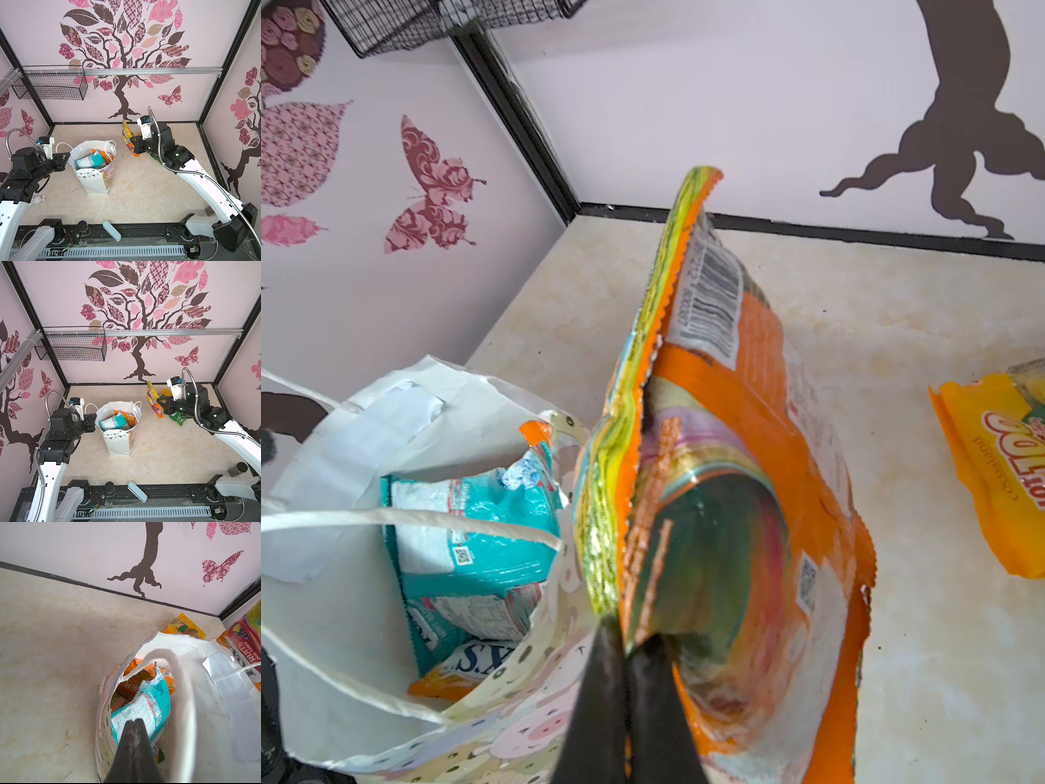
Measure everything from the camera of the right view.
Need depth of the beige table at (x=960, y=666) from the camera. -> ~340 millimeters
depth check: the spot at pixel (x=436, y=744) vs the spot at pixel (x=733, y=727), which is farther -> The spot at pixel (x=436, y=744)
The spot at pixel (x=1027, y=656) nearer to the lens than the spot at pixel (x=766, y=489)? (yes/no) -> No
